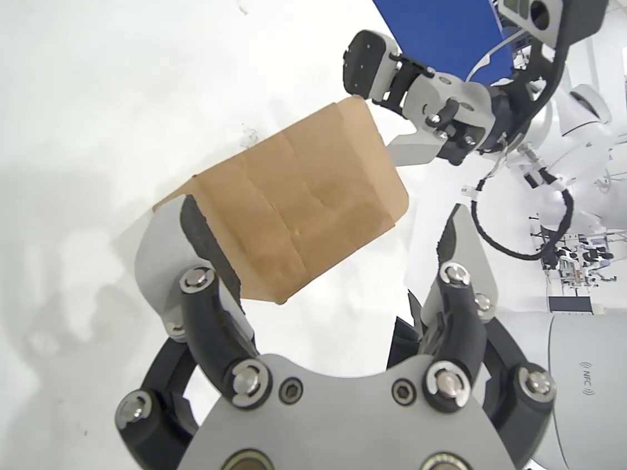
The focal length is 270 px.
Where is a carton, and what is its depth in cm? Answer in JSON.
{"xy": [301, 206], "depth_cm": 13.6}
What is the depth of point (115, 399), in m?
0.14
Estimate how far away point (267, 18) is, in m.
0.28
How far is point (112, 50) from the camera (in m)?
0.17
